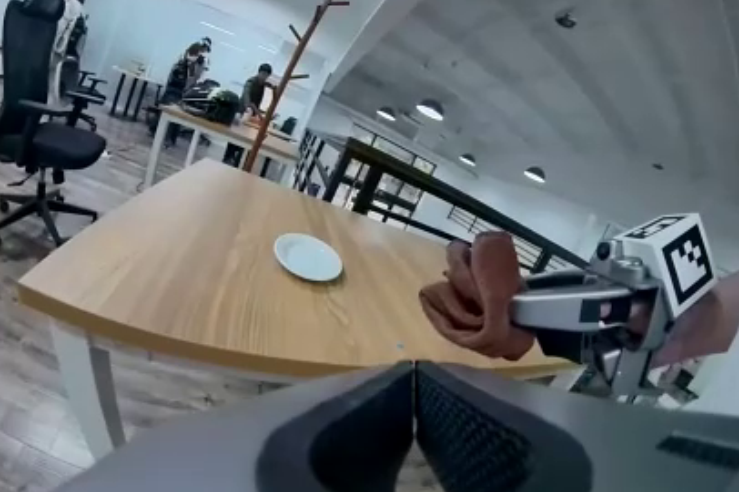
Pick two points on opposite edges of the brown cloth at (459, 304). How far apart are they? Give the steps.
Physical span: about 6.5 cm
Edge pixels: (424, 312), (513, 293)
Apparent span = sqrt((513 - 424)^2 + (312 - 293)^2) = 91 px
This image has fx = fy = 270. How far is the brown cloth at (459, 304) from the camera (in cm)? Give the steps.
Distance = focal length * physical span / apparent span = 270 * 6.5 / 91 = 19.3 cm
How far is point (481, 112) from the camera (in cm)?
534.8
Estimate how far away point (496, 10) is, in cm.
272.1
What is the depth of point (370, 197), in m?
1.173
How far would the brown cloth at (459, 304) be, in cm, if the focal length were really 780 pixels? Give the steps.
Distance = focal length * physical span / apparent span = 780 * 6.5 / 91 = 55.7 cm
